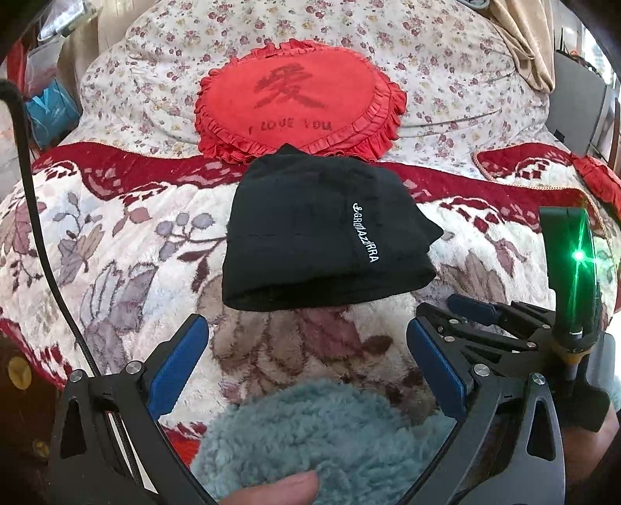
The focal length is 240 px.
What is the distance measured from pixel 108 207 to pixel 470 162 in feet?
2.628

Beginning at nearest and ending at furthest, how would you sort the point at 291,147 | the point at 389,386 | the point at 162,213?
1. the point at 389,386
2. the point at 162,213
3. the point at 291,147

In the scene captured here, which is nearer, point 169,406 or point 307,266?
point 169,406

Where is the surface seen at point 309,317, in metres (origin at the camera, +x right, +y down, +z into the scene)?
(0.001, 0.053, 0.196)

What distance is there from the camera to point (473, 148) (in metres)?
0.491

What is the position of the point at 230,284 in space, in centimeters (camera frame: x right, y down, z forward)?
(-5.7, 2.3, 17.0)

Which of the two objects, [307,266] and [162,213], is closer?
[307,266]

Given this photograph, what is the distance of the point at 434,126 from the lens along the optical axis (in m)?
0.476

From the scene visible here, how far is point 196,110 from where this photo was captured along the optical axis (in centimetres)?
43.1

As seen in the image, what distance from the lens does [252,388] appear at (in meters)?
0.170

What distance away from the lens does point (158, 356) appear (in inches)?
2.80

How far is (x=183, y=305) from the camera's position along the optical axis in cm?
20.0

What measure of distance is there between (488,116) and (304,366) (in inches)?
30.07

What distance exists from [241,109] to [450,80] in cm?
57.7

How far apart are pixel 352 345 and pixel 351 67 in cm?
47.7

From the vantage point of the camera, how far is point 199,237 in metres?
0.245

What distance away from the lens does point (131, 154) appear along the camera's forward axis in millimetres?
380
